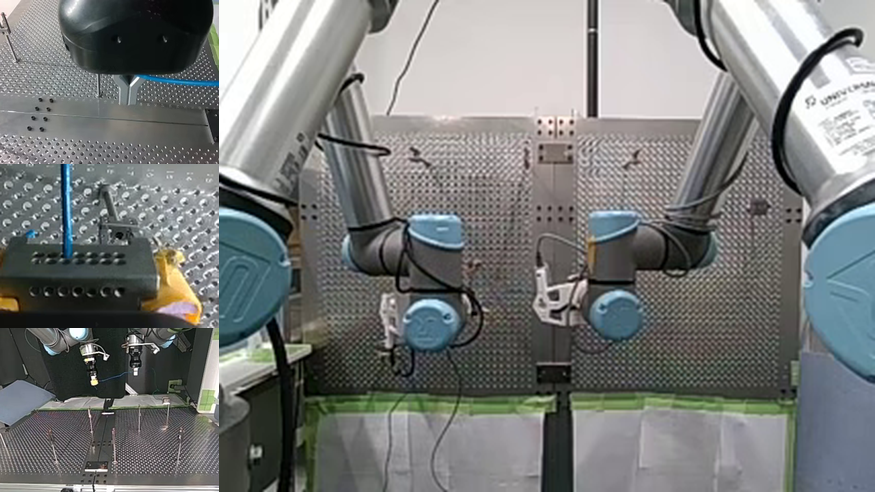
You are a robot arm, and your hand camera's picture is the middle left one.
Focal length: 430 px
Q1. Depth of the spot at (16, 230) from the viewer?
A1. 17.6 inches

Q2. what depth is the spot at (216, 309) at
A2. 19.9 inches

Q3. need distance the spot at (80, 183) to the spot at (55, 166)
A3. 1.2 inches

